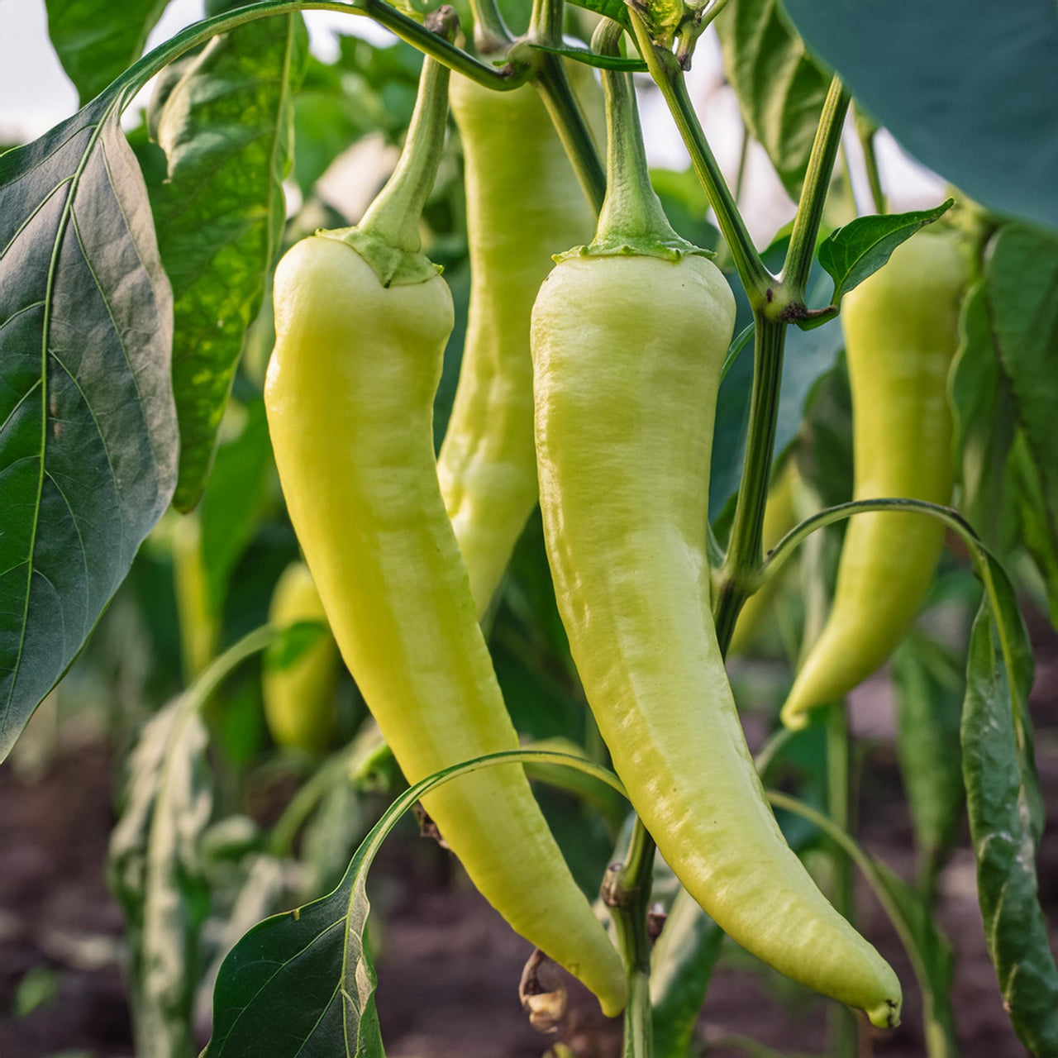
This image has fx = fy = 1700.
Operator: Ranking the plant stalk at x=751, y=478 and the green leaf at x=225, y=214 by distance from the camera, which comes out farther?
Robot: the green leaf
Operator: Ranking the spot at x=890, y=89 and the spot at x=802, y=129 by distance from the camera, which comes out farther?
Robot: the spot at x=802, y=129
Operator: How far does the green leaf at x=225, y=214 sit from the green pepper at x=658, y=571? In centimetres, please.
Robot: 16.3 centimetres
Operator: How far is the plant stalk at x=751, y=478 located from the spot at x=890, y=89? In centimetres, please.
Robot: 9.2 centimetres
